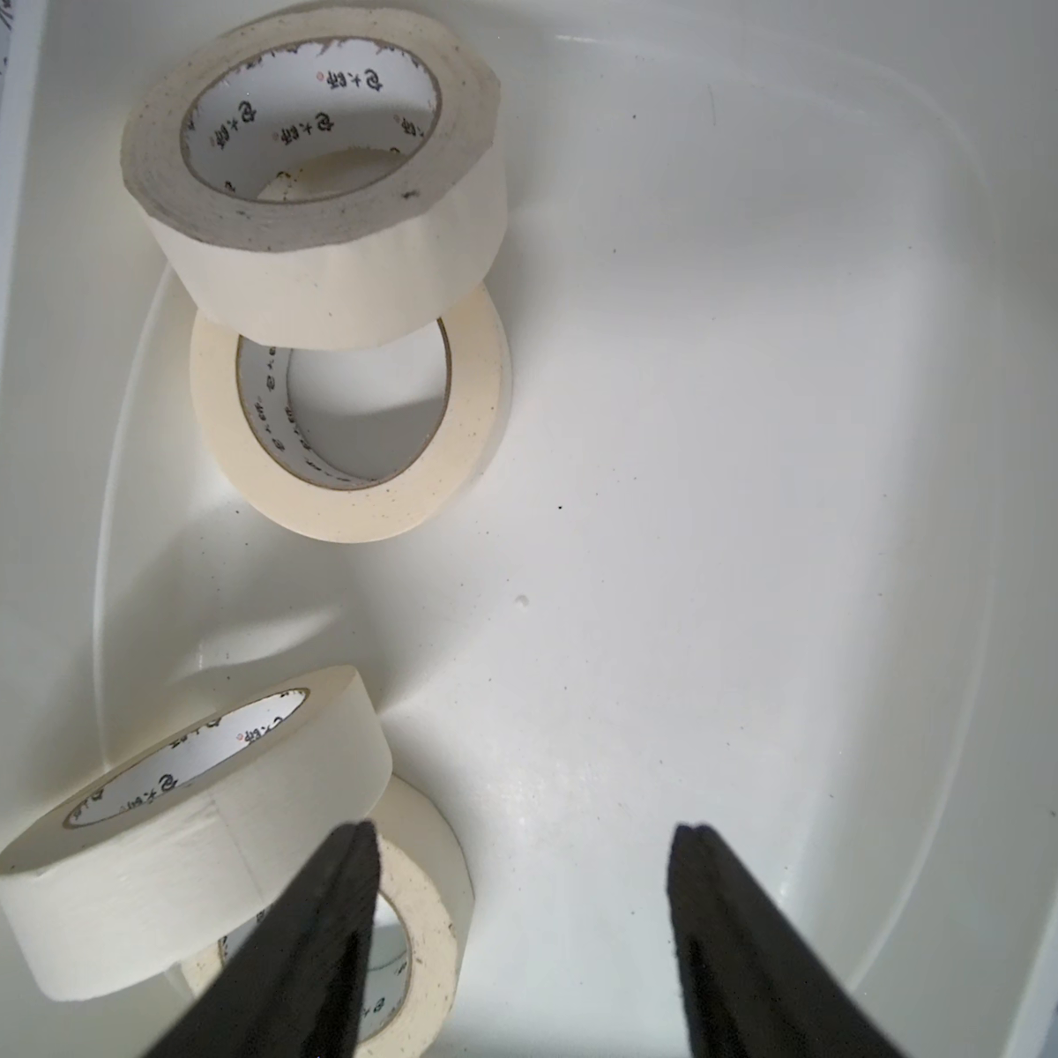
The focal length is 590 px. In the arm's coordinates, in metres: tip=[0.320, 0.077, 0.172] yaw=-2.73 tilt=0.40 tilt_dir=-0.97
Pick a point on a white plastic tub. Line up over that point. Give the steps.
White plastic tub: at (786, 597)
Where the gripper would land: (566, 620)
Error right in the picture: about 0.093 m
Error up in the picture: about 0.011 m
Picture right, in the arm's axes = (cos(yaw), sin(yaw)) = (cos(-2.73), sin(-2.73)) = (-0.916, -0.400)
Picture up, in the arm's axes = (-sin(yaw), cos(yaw)) = (0.400, -0.916)
Move = error right * picture right + error up * picture up = 0.093 * (-0.916, -0.400) + 0.011 * (0.400, -0.916) = (-0.081, -0.047) m
Target = tip + move = (0.320, 0.077) + (-0.081, -0.047) = (0.239, 0.030) m
Length of the move = sqrt((-0.081)^2 + (-0.047)^2) = 0.094 m
Lined up to begin with (within 0.02 m)? 0.094 >= 0.02, so no
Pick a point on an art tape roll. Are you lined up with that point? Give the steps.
Art tape roll: at (346, 93)
Where the gripper would land: (566, 620)
Error right in the picture: about -0.079 m
Error up in the picture: about 0.185 m
Picture right, in the arm's axes = (cos(yaw), sin(yaw)) = (cos(-2.73), sin(-2.73)) = (-0.916, -0.400)
Picture up, in the arm's axes = (-sin(yaw), cos(yaw)) = (0.400, -0.916)
Move = error right * picture right + error up * picture up = -0.079 * (-0.916, -0.400) + 0.185 * (0.400, -0.916) = (0.146, -0.138) m
Target = tip + move = (0.320, 0.077) + (0.146, -0.138) = (0.466, -0.061) m
Length of the move = sqrt(0.146^2 + (-0.138)^2) = 0.201 m
Lined up (within 0.02 m)? 0.201 >= 0.02, so no
